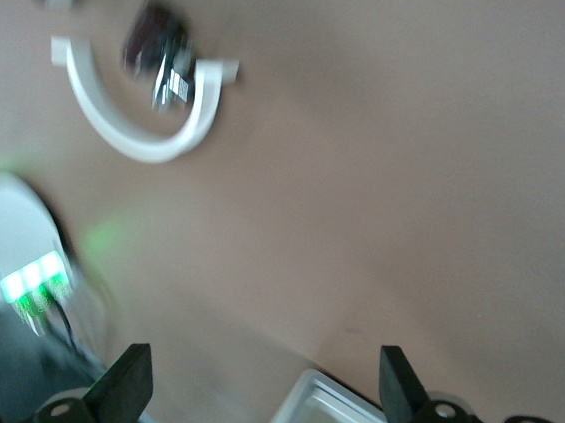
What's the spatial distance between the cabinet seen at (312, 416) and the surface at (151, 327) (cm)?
About 27.0 centimetres.
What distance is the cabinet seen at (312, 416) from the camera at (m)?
About 0.394 metres.
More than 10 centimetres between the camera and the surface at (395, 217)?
Yep.
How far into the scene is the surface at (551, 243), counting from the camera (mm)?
About 265 millimetres.
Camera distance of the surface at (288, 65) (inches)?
About 11.6 inches.
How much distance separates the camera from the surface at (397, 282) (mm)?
About 336 millimetres.
